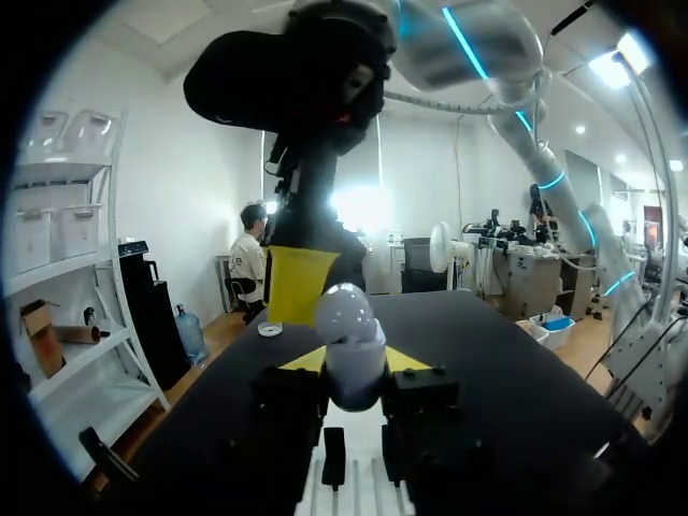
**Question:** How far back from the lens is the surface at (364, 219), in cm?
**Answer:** 276.2 centimeters

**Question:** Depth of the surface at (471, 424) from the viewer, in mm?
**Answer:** 203 millimeters

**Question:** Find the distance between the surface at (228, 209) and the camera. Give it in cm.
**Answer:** 243.9 centimeters

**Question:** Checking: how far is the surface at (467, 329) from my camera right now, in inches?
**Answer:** 18.2 inches

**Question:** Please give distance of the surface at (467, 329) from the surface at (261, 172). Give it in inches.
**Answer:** 119.3 inches

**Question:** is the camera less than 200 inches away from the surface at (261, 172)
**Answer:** yes

